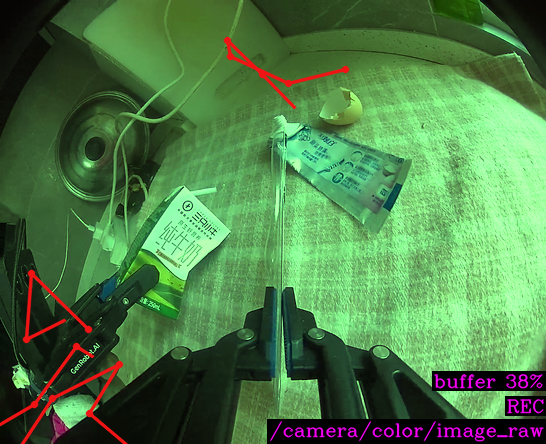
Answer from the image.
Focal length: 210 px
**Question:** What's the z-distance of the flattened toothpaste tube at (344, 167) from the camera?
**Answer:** The camera is 16.4 cm from the flattened toothpaste tube at (344, 167).

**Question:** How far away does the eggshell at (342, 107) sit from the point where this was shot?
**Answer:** About 16.2 cm.

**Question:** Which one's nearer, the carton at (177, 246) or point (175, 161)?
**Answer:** The carton at (177, 246) is nearer.

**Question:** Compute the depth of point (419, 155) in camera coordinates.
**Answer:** The camera is 13.2 cm from point (419, 155).

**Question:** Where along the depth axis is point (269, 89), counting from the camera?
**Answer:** Approximately 28.6 cm.

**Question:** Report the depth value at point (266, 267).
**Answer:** Roughly 17.1 cm from the viewpoint.

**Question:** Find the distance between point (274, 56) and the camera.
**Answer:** About 32.5 cm.

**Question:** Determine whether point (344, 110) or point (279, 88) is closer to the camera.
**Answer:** Point (344, 110) is nearer the lens.

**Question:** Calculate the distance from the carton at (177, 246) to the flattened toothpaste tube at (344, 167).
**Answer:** It's about 15.9 cm.

